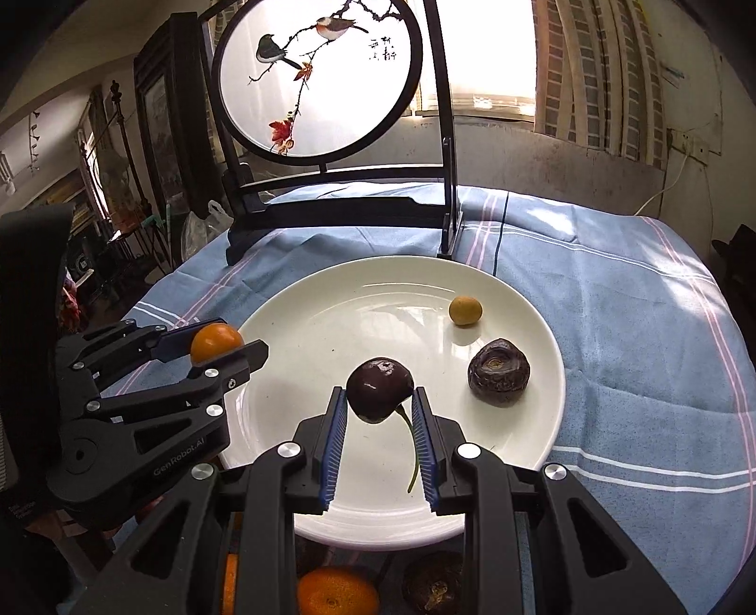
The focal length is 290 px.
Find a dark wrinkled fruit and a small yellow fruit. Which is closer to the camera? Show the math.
Dark wrinkled fruit: pixel (500, 370), depth ≈ 17.6 cm
Small yellow fruit: pixel (466, 310), depth ≈ 23.3 cm
Compare the depths: 17.6 < 23.3
Closer to the camera: dark wrinkled fruit
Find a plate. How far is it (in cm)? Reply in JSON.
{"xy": [353, 312], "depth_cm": 27.3}
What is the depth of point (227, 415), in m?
0.179
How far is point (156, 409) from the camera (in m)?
0.089
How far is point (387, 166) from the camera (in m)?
0.323
